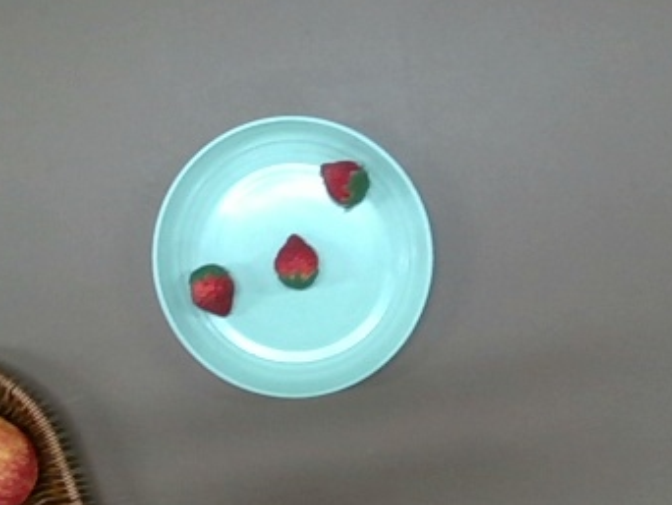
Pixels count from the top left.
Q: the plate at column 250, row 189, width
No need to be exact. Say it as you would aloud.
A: twenty centimetres
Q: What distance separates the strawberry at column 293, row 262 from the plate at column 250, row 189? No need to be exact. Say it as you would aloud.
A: seven centimetres
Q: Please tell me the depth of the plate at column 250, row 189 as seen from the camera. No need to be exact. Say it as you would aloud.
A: fifty-five centimetres
